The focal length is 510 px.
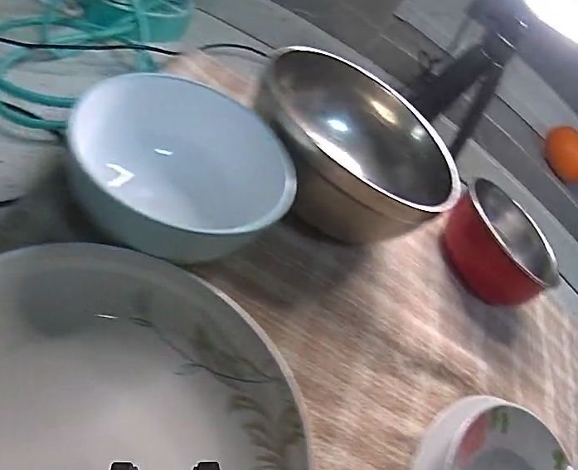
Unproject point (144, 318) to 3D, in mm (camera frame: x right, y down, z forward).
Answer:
(-65, 37, 222)

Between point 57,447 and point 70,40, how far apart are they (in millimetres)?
322

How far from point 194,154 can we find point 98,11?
0.822 ft

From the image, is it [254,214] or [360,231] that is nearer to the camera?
[254,214]

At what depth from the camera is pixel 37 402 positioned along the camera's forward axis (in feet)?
0.609

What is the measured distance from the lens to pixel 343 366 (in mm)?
284

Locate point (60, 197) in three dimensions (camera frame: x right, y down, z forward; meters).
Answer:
(-0.117, -0.023, 0.248)

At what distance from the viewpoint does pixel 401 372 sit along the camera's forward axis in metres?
0.305

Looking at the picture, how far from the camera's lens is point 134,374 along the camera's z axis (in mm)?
212

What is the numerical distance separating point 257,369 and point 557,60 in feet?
2.090

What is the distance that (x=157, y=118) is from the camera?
26.0 cm

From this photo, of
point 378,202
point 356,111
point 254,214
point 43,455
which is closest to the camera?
point 43,455

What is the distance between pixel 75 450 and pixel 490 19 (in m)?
0.479

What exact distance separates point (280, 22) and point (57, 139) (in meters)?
0.319

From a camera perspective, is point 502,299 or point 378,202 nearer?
point 378,202

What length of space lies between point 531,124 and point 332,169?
1.700 ft

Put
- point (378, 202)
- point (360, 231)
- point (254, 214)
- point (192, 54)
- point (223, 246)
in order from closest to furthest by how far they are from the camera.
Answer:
point (223, 246), point (254, 214), point (378, 202), point (360, 231), point (192, 54)

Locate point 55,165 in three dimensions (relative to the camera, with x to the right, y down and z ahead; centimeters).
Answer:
(-14.5, -4.9, 30.0)

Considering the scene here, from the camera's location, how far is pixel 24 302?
0.630 ft

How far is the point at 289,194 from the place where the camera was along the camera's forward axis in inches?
9.84

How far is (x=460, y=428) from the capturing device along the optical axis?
25.7 centimetres

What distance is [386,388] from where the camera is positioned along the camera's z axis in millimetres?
292
